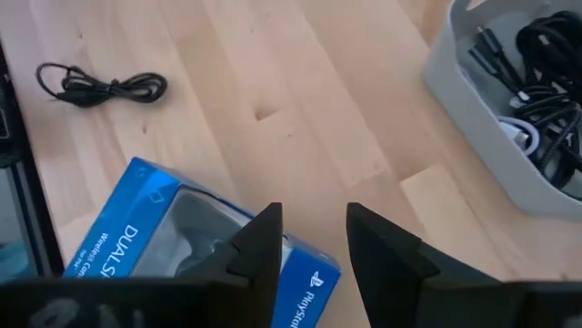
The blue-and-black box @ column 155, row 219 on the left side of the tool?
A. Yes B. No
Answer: A
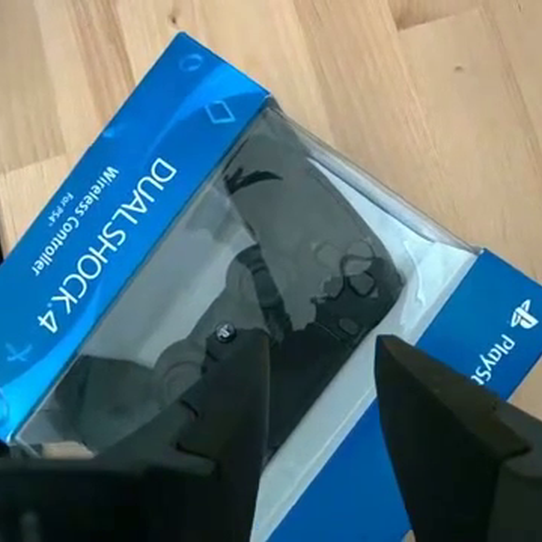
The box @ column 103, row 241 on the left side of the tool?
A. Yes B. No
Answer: A
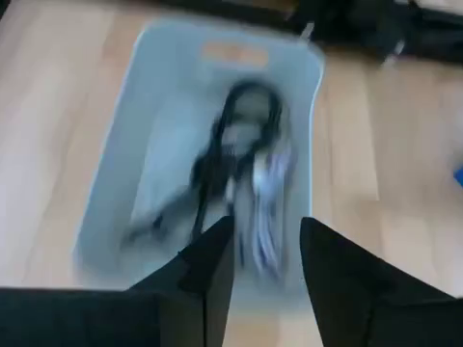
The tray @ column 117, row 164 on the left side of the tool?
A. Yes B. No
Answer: A
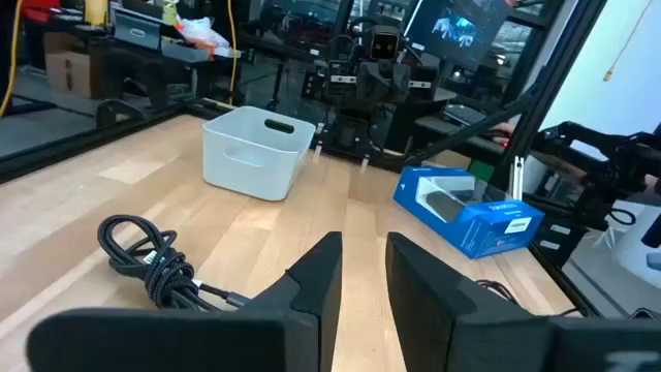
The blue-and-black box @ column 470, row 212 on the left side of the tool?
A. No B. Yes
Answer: A
